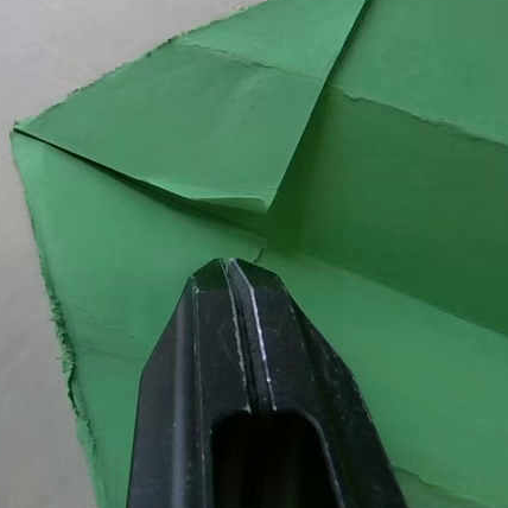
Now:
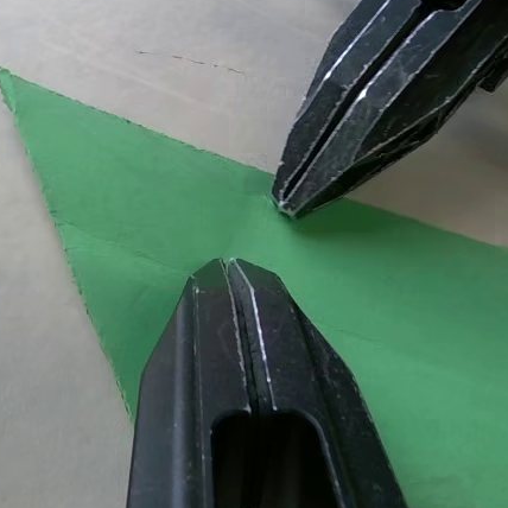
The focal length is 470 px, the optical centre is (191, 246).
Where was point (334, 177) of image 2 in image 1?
moved
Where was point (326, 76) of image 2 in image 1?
moved
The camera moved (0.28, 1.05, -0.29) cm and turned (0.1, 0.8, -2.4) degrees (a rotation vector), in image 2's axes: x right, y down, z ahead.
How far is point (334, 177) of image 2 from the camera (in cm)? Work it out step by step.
In image 1: it moved, so can't triangulate
Depth by eye ≈ 10.1 cm
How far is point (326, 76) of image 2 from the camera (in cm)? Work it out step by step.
In image 1: it moved, so can't triangulate
Depth by eye ≈ 10.3 cm
